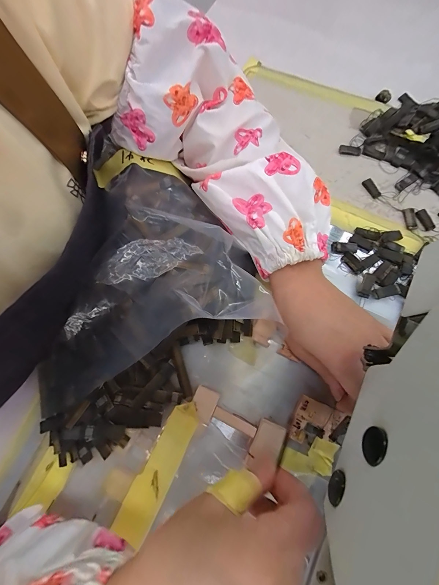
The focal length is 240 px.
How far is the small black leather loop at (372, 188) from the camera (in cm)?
26.9
